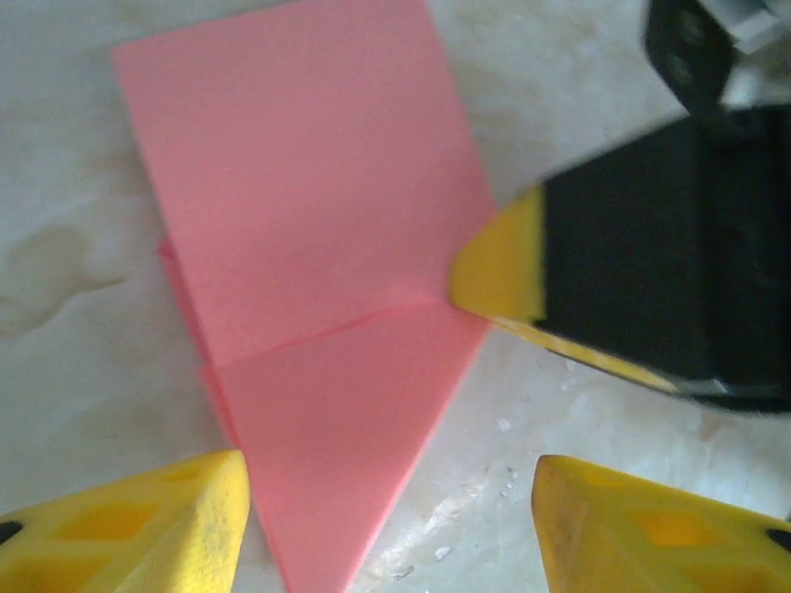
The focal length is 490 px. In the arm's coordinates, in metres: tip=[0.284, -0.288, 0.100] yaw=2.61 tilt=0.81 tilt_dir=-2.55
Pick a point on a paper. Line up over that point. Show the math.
Paper: pixel (303, 132)
Spot straight below the gripper: (310, 459)
Offset right in the picture ≈ -0.010 m
Offset up in the picture ≈ 0.100 m
Picture right, in the arm's axes = (cos(yaw), sin(yaw)) = (cos(2.61), sin(2.61)) = (-0.862, 0.507)
Picture up, in the arm's axes = (-sin(yaw), cos(yaw)) = (-0.507, -0.862)
Move = offset right × picture right + offset up × picture up = -0.010 × (-0.862, 0.507) + 0.100 × (-0.507, -0.862) = (-0.042, -0.091) m
Target = tip + move = (0.284, -0.288) + (-0.042, -0.091) = (0.242, -0.379) m
Length of the move = √((-0.042)² + (-0.091)²) = 0.100 m
Lined up before the move (within 0.02 m)? 0.100 ≥ 0.02, so no
